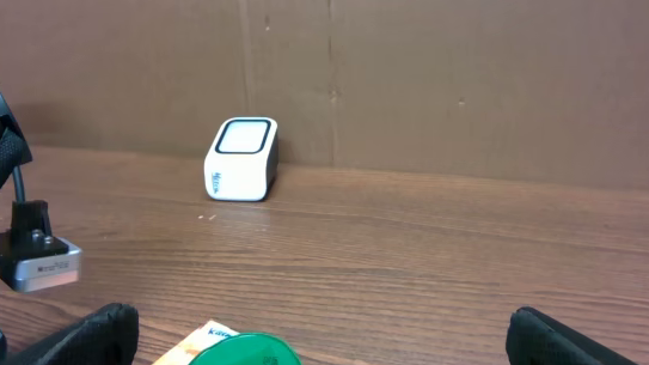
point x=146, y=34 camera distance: 26 inches.
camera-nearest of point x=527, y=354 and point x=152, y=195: Point x=527, y=354.
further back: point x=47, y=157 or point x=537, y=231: Point x=47, y=157.
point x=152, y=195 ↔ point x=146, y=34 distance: 11 inches.
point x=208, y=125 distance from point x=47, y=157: 13 inches.
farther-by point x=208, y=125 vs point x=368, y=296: 13 inches.
